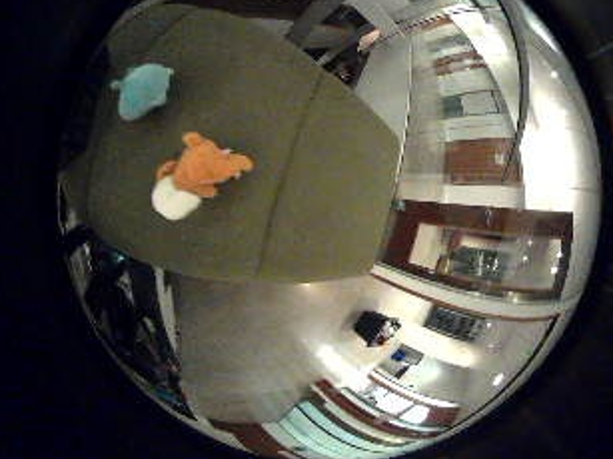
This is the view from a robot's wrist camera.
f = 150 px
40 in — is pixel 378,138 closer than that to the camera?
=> Yes
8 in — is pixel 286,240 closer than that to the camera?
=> No
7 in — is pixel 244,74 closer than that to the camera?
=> No
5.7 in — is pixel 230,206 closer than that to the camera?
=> No
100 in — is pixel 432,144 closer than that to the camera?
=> Yes
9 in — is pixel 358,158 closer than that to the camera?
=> No
